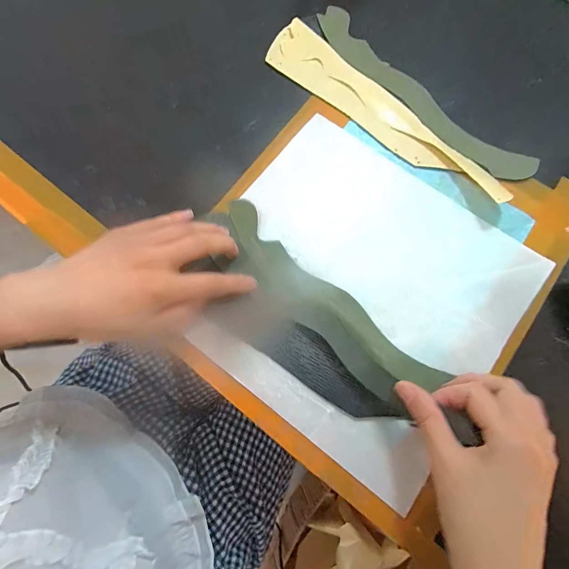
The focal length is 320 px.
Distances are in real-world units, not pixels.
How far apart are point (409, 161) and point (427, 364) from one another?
20.1 centimetres

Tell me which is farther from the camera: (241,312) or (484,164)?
(484,164)

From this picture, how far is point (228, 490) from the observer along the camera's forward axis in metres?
0.388

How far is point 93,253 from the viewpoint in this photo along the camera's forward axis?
240mm

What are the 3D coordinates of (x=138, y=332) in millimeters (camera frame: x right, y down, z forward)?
(-113, 37, 247)

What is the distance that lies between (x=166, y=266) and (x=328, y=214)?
0.528ft

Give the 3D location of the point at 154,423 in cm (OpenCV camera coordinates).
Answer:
(-15.9, 17.0, 38.9)

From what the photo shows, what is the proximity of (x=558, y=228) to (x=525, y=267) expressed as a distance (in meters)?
0.060

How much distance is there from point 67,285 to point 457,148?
374mm

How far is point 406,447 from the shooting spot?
25.8 cm

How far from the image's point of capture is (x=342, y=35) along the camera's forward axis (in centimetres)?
36.4

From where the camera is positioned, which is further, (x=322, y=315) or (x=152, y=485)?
(x=152, y=485)

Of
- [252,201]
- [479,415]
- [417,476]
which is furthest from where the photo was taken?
[252,201]

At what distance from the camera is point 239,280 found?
10.74 inches

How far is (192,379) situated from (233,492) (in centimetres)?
14.5

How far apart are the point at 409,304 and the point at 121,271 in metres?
0.242

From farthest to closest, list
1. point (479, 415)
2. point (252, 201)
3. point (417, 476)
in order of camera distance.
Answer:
point (252, 201), point (417, 476), point (479, 415)

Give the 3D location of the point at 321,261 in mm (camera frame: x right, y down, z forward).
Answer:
(35, -22, 302)

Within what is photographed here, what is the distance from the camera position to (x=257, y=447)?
41.2 cm

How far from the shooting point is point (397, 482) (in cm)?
25.1

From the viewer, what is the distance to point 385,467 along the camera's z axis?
254 millimetres

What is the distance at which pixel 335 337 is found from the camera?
0.892 feet

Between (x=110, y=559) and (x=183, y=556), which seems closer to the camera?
(x=110, y=559)
